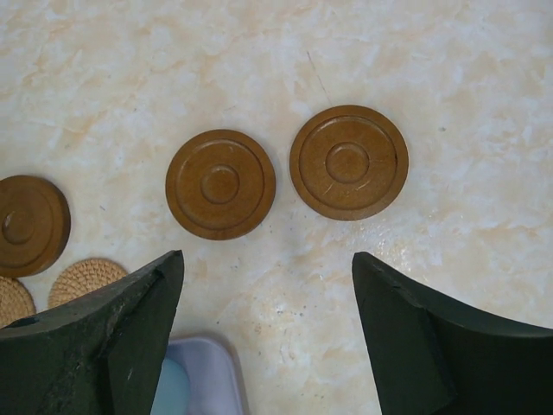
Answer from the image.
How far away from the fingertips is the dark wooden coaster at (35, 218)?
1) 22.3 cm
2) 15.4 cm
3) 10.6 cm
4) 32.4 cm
4
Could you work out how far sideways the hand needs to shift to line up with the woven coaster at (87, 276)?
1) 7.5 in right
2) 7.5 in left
2
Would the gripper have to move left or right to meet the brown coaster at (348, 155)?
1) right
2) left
1
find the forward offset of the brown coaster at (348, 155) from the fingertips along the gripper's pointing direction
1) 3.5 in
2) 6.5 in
2
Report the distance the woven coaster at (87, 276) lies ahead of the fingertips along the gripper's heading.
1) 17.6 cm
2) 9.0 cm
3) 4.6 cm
2
